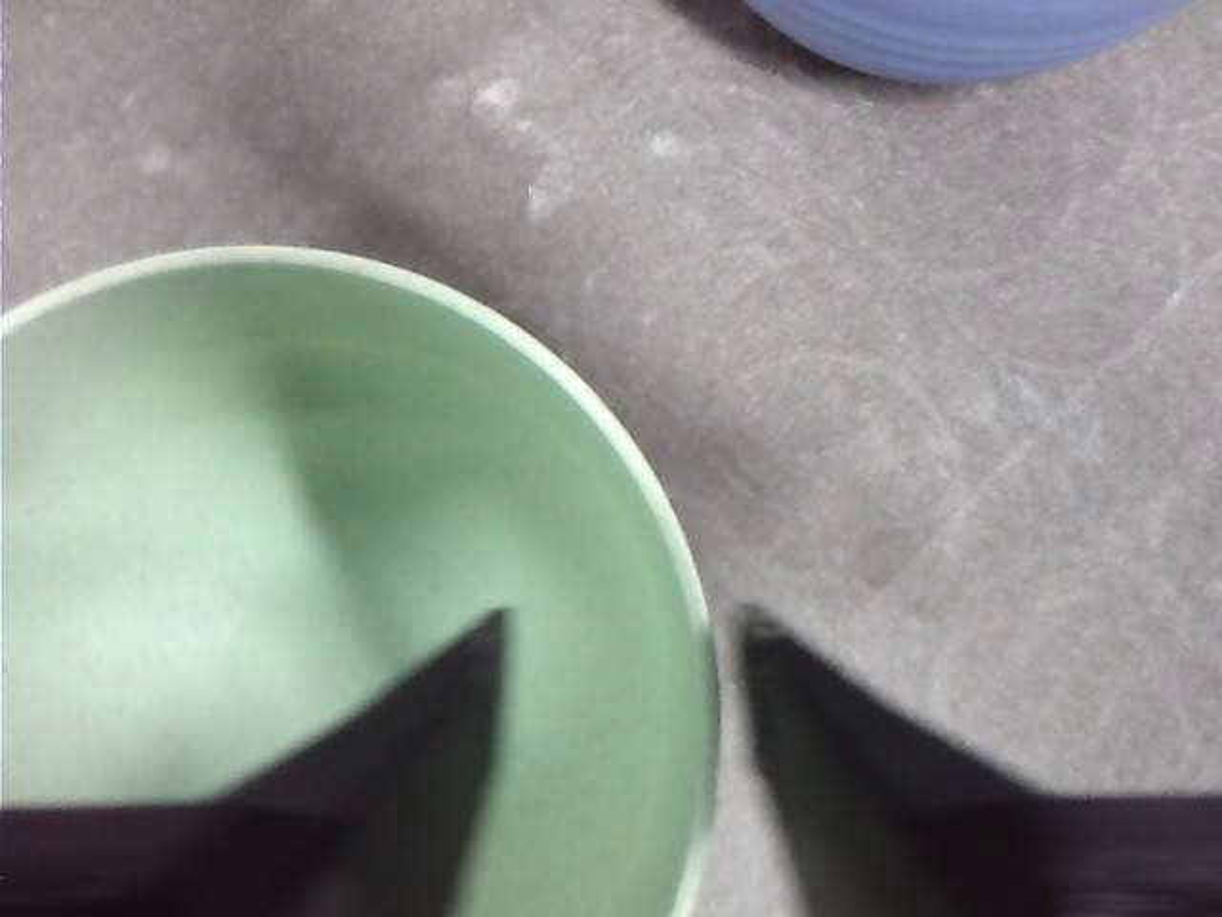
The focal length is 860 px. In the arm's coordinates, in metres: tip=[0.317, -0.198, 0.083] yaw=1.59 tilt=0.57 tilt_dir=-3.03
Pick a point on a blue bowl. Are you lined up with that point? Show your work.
Blue bowl: pixel (902, 39)
Spot straight below the gripper: (632, 636)
Gap right in the picture ≈ 0.057 m
Gap up in the picture ≈ 0.126 m
Picture right, in the arm's axes = (cos(yaw), sin(yaw)) = (cos(1.59), sin(1.59)) = (-0.019, 1.000)
Picture up, in the arm's axes = (-sin(yaw), cos(yaw)) = (-1.000, -0.019)
Move = gap right * picture right + gap up * picture up = 0.057 * (-0.019, 1.000) + 0.126 * (-1.000, -0.019) = (-0.127, 0.055) m
Target = tip + move = (0.317, -0.198) + (-0.127, 0.055) = (0.190, -0.143) m
Distance to move = sqrt((-0.127)^2 + 0.055^2) = 0.138 m
Lined up (within 0.02 m)? 0.138 >= 0.02, so no
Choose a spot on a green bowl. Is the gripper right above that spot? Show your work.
Green bowl: pixel (291, 459)
Spot straight below the gripper: (632, 636)
Gap right in the picture ≈ -0.080 m
Gap up in the picture ≈ 0.041 m
Picture right, in the arm's axes = (cos(yaw), sin(yaw)) = (cos(1.59), sin(1.59)) = (-0.019, 1.000)
Picture up, in the arm's axes = (-sin(yaw), cos(yaw)) = (-1.000, -0.019)
Move = gap right * picture right + gap up * picture up = -0.080 * (-0.019, 1.000) + 0.041 * (-1.000, -0.019) = (-0.039, -0.081) m
Target = tip + move = (0.317, -0.198) + (-0.039, -0.081) = (0.278, -0.279) m
Distance to move = sqrt((-0.039)^2 + (-0.081)^2) = 0.090 m
Lined up (within 0.02 m)? 0.090 >= 0.02, so no
